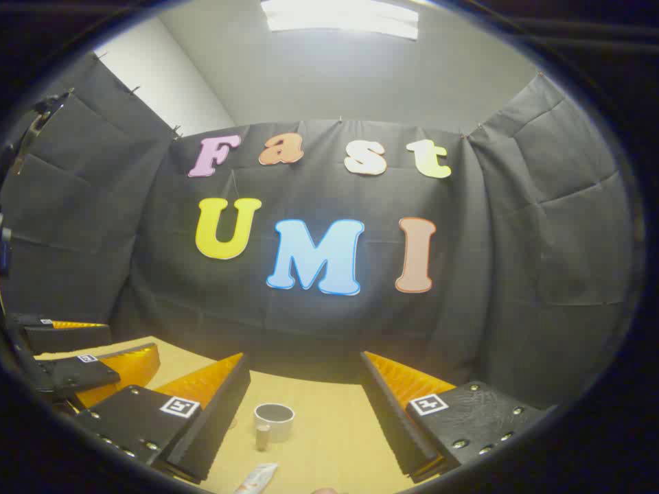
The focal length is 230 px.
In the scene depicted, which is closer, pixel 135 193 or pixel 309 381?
pixel 309 381

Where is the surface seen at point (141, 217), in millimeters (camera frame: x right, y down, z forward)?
(-1083, -213, 930)

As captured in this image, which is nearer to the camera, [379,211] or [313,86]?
[379,211]

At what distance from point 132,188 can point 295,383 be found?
135.6 centimetres

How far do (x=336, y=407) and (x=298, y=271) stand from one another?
574 mm

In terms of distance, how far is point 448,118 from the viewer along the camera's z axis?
1.650m

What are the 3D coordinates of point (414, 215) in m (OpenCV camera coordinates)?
(0.370, -0.153, 0.898)

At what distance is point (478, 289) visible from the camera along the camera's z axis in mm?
771

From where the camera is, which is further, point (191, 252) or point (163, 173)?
point (163, 173)

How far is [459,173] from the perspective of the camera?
977 millimetres

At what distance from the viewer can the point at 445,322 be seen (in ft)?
2.438

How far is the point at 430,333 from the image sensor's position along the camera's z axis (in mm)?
736

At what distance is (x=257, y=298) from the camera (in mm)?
819

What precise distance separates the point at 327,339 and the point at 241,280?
438 mm

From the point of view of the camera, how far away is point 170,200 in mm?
973

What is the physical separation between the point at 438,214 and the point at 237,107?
2.279 meters

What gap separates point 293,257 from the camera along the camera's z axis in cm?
86.3
